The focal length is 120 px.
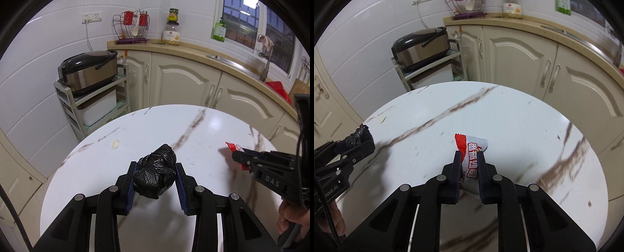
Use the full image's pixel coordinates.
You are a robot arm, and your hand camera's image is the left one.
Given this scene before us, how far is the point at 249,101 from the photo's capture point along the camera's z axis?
505 mm

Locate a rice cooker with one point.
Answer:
(89, 68)

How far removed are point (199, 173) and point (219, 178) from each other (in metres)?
0.038

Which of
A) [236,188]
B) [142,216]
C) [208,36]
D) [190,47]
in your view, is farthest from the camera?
[190,47]

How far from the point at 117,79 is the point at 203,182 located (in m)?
0.791

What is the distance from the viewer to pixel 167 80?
730 mm

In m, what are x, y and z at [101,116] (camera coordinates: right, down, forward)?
(-0.375, -0.142, 0.797)

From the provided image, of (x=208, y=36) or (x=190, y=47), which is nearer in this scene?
(x=208, y=36)

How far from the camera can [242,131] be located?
10.58 inches

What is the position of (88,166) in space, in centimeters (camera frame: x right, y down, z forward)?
(-11.3, 4.9, 18.0)

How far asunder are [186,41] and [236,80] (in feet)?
2.576

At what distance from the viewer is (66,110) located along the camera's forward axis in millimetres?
689

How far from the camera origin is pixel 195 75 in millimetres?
608

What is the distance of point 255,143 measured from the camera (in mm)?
243

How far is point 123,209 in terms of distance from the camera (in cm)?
6.6

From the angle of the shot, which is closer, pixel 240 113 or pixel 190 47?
pixel 240 113

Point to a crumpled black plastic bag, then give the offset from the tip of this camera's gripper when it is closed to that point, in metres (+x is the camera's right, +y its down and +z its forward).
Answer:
[157, 172], offset (0.001, -0.003, -0.026)

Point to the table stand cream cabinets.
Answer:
(184, 81)

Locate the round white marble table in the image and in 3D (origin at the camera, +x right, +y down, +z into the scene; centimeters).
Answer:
[203, 124], at (11.1, -2.8, 27.0)

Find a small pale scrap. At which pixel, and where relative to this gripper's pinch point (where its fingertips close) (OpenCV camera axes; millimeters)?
(115, 144), offset (-73, -20, 85)

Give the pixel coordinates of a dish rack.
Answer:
(133, 25)

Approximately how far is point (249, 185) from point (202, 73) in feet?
1.983

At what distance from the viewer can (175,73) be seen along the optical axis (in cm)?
66.8
